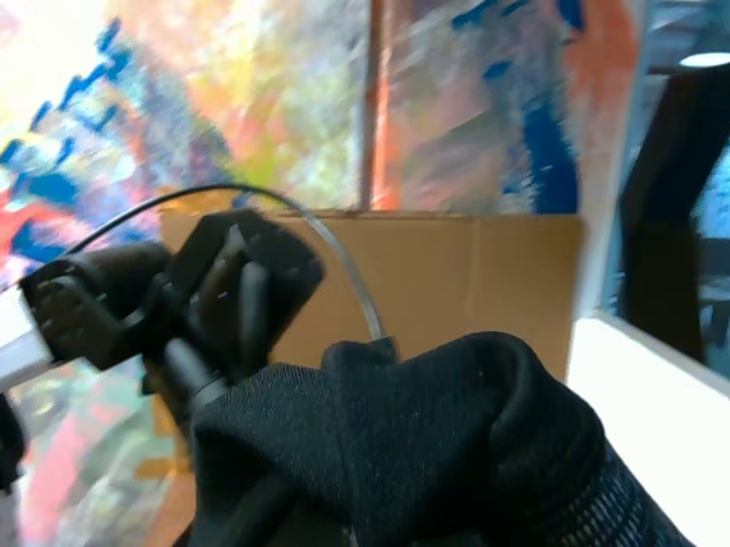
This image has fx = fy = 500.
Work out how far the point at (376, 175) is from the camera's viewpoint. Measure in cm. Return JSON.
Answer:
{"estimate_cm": 95.0}
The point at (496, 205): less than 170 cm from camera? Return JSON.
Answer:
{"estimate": true}
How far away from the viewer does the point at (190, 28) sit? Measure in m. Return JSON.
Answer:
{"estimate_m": 0.866}
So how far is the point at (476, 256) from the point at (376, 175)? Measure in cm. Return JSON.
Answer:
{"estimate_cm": 25.3}
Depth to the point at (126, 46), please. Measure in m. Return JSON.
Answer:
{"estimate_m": 0.863}
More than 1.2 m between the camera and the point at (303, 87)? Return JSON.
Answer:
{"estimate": false}
